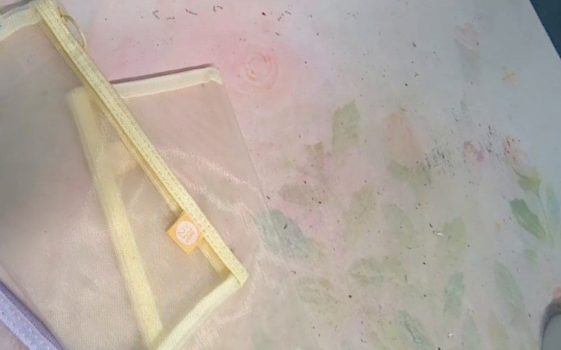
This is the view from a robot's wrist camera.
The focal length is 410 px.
How far back is the spot at x=161, y=223 relative to the spot at x=2, y=179, as seen by the camera?
A. 53mm
B. 204mm
C. 104mm
D. 401mm
A. 53mm
Tell me: the spot at x=429, y=239 or the spot at x=322, y=201, which is nearer the camera?
A. the spot at x=322, y=201
B. the spot at x=429, y=239
A. the spot at x=322, y=201
The spot at x=439, y=336 is how far from the camera?
A. 384mm
B. 205mm
C. 58mm
D. 109mm
A. 384mm
Need to know the nearer one: the spot at x=554, y=92 or the spot at x=133, y=209.
A. the spot at x=554, y=92
B. the spot at x=133, y=209
B. the spot at x=133, y=209
How much distance lies between the spot at x=554, y=92 and the spot at x=161, y=223, point to point?
A. 2066mm
B. 4105mm
C. 524mm
D. 1040mm
C. 524mm
